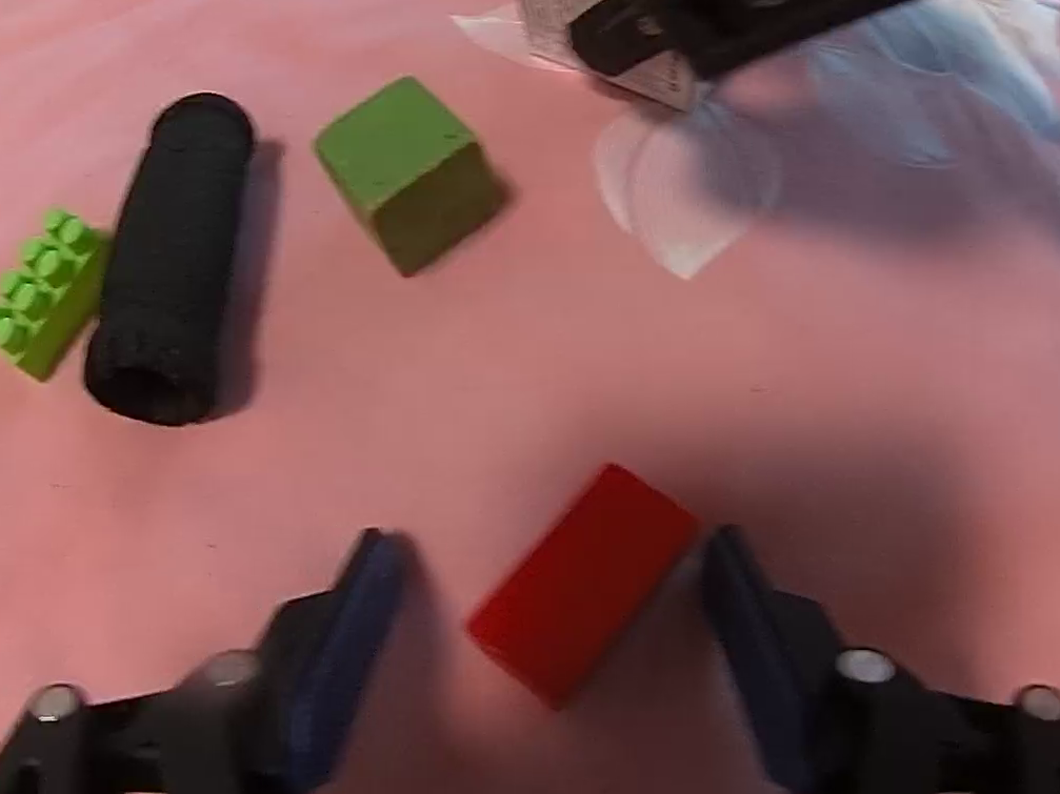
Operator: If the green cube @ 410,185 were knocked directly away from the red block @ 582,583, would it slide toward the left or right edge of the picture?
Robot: left
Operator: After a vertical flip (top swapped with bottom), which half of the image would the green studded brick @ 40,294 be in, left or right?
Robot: left
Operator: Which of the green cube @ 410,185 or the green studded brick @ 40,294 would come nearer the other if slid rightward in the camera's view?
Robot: the green studded brick
